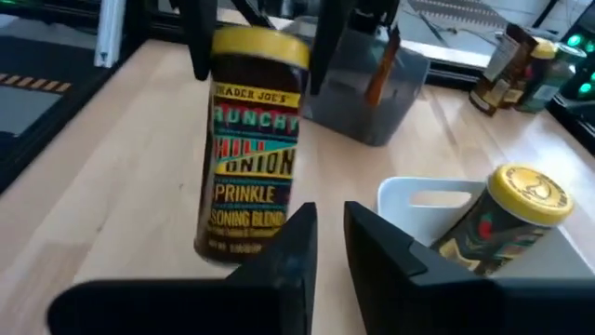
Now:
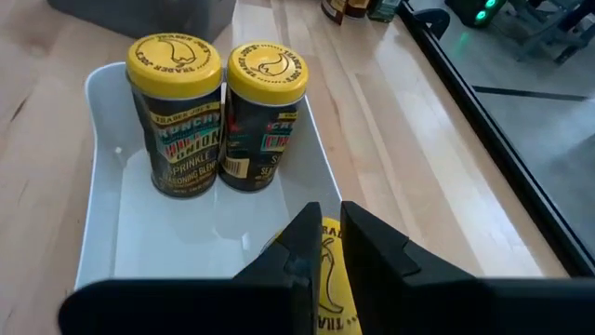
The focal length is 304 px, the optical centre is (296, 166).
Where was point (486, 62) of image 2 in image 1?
out of view
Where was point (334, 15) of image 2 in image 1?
[486, 108]
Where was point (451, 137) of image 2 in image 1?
out of view
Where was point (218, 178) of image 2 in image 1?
hidden
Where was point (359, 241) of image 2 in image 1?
on the gripper
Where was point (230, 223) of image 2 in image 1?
hidden
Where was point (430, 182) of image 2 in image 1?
out of view
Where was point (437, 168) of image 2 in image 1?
out of view
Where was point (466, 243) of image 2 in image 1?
out of view
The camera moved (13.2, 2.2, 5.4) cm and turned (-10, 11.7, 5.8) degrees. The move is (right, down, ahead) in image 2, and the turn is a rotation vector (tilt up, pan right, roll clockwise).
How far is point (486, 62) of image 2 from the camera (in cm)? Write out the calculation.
Same point in image 1: out of view, so can't triangulate
Estimated depth ≈ 254.2 cm
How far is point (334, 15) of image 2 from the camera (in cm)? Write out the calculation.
Same point in image 1: (486, 108)
Lens distortion: small
Corrected for the turn = (486, 108) rotated by (10, -11.7, -5.8) degrees = (407, 44)
Shift in x = 407 - 334 = 73 px
Pixels from centre = 407 - 296 = 111 px
Depth = (focal length × move right - pixels from centre × move ahead) / shift = (304 × 13.2 - 111 × 5.4) / 73 = (4012.8 - 599.4) / 73 = 3413.4 / 73 = 46.8 cm
